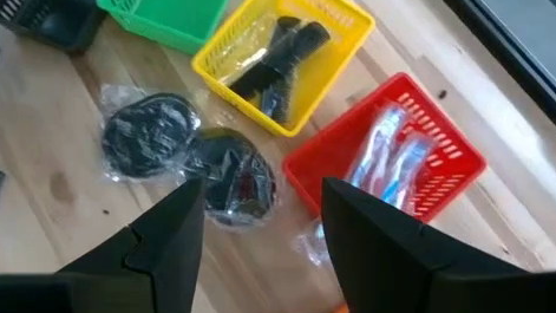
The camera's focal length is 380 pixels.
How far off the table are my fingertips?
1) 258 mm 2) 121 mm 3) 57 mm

1

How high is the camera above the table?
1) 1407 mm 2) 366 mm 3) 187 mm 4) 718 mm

2

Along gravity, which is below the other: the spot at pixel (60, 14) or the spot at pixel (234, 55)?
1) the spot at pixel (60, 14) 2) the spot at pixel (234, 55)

1

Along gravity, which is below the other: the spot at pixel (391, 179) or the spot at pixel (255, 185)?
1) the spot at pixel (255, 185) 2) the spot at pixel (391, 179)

1

